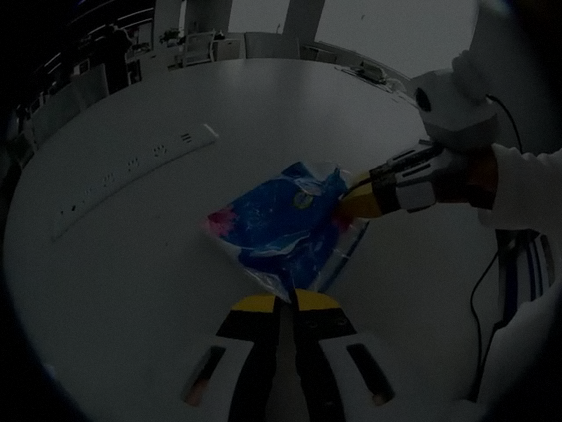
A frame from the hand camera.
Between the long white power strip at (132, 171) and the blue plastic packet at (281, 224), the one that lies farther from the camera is the long white power strip.
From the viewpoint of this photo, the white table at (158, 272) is 11.7 centimetres away.
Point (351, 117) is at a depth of 35.7 centimetres.
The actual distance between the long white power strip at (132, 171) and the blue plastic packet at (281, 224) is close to 19.8 centimetres.
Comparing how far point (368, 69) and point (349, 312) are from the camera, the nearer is point (349, 312).
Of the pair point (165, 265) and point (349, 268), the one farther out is point (349, 268).
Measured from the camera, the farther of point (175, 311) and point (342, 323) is point (175, 311).
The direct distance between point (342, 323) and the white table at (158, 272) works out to 13.7 centimetres.
